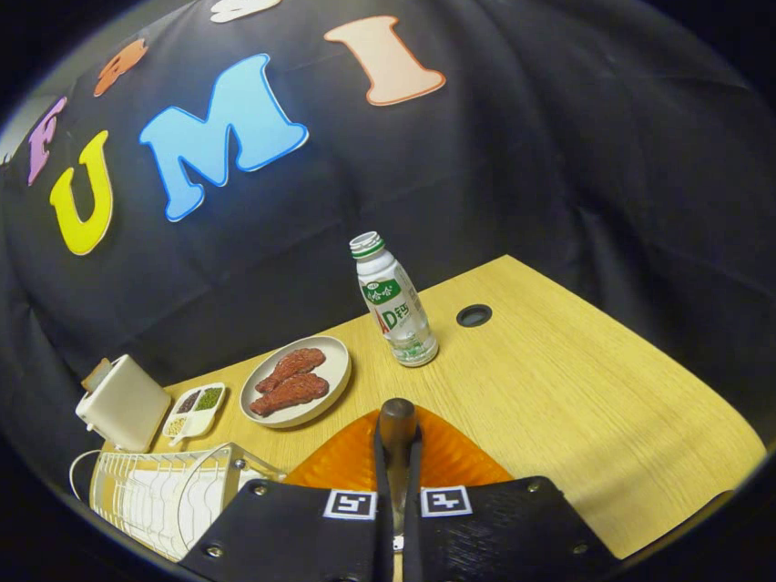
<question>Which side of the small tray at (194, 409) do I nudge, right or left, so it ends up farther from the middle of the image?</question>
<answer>Right.</answer>
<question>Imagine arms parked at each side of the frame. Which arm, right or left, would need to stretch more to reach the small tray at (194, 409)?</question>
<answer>Right.</answer>
